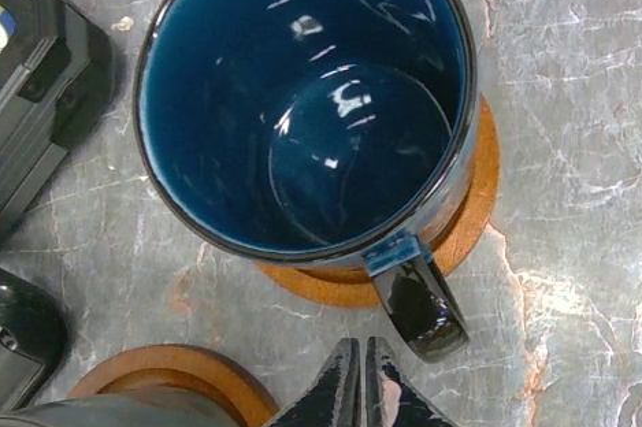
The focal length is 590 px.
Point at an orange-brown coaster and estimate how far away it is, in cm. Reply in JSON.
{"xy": [180, 366], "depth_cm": 23.7}
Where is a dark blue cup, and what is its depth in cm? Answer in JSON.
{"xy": [305, 104], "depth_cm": 20.8}
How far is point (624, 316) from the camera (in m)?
0.218
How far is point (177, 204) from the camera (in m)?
0.151
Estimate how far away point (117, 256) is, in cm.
25.8
